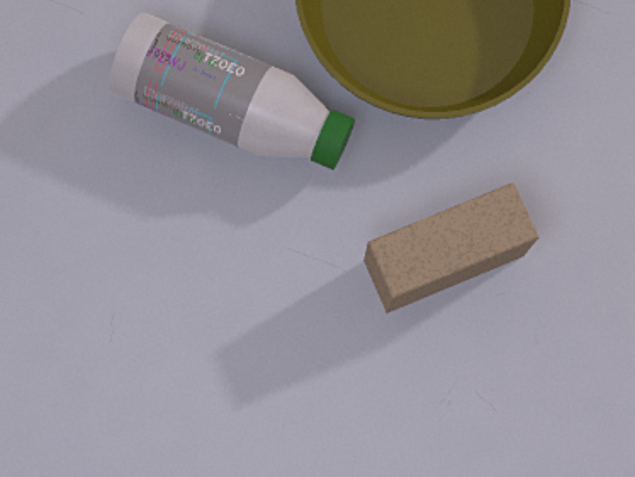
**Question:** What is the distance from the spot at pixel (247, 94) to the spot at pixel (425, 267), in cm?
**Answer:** 13.0

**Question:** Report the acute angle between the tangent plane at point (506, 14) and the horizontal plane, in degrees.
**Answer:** 0

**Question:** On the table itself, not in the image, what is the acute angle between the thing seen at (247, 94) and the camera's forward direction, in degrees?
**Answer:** 69

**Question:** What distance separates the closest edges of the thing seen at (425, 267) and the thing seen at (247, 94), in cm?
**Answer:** 4.8

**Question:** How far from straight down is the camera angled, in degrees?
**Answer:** 12

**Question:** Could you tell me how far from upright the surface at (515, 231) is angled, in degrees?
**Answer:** 90

